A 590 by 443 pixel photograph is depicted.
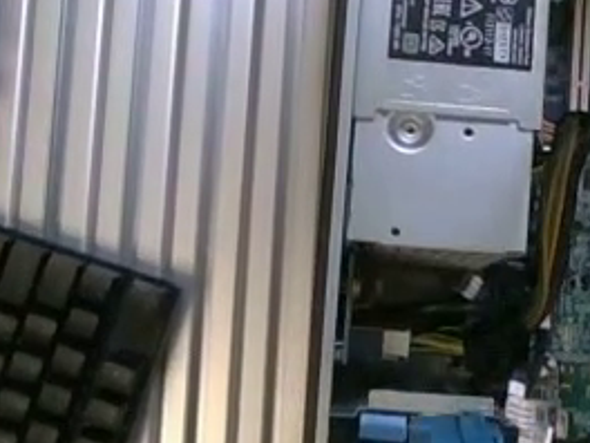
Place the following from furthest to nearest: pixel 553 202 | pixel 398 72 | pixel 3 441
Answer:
pixel 3 441
pixel 553 202
pixel 398 72

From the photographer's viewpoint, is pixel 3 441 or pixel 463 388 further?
pixel 3 441

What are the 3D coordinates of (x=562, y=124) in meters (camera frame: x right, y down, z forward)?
(0.116, -0.042, 0.374)

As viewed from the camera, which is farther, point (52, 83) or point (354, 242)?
point (52, 83)

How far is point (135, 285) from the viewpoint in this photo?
45.2 cm

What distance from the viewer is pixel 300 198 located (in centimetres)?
47.7

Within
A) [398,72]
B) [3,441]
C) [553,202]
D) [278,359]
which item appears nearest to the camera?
[398,72]

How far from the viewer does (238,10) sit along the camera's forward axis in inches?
19.24

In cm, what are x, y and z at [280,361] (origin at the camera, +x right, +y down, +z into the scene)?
(-0.7, 7.4, 46.9)

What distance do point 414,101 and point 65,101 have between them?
248 mm

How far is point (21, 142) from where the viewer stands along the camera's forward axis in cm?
49.3

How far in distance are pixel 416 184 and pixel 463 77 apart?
0.135 ft

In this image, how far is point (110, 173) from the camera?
1.593ft

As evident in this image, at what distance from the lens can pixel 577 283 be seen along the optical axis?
0.440 metres

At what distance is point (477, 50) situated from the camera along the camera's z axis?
0.306 metres

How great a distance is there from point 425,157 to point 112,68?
241 mm

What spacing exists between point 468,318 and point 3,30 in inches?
11.70

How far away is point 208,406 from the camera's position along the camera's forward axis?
1.537 feet

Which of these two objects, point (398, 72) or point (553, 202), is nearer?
point (398, 72)

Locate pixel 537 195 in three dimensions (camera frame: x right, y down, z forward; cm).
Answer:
(10.7, -1.1, 38.0)

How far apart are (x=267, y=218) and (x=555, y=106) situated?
163mm

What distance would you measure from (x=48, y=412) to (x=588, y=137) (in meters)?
0.287

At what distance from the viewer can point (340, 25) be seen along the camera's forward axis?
12.64 inches
